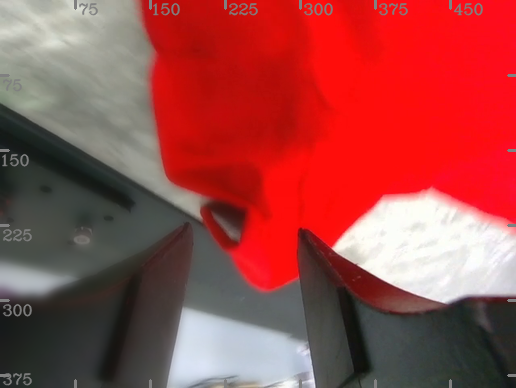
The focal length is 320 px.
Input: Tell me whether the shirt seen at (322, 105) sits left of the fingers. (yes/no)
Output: No
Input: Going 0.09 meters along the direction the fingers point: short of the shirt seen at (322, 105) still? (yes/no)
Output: No
